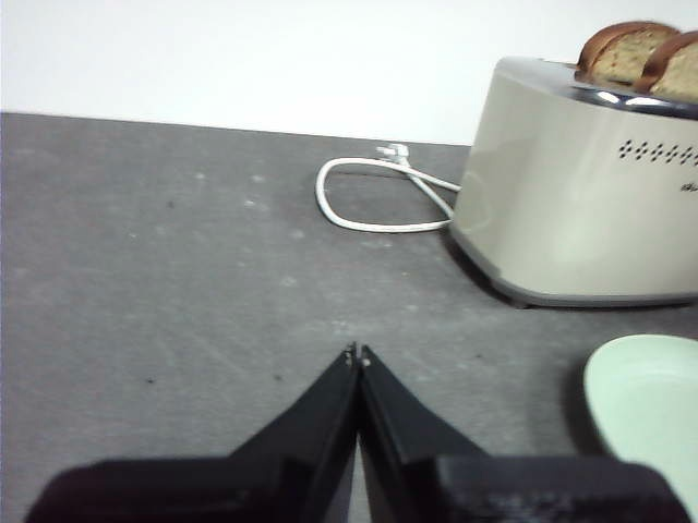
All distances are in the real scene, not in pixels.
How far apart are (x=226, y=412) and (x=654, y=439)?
0.845ft

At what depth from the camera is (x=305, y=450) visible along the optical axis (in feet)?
0.262

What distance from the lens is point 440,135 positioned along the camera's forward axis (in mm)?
843

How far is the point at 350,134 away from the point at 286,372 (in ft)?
1.832

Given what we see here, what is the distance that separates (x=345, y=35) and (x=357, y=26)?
2.1 cm

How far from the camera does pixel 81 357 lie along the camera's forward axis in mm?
297

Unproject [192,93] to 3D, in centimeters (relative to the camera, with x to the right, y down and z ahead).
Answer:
(-23.3, -23.9, 70.3)

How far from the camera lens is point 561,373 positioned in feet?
1.166

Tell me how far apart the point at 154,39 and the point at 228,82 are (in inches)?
4.15

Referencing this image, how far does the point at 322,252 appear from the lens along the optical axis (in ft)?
1.491

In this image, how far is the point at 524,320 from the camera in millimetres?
406

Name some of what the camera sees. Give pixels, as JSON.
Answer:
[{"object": "white cord", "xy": [372, 196]}]

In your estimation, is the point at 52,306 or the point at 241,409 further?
the point at 52,306

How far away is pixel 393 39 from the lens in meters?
0.738

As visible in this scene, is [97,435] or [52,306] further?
[52,306]

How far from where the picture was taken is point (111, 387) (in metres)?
0.282

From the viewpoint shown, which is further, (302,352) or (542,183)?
(542,183)

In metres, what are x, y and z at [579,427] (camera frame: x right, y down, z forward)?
(0.139, 0.104, 0.312)
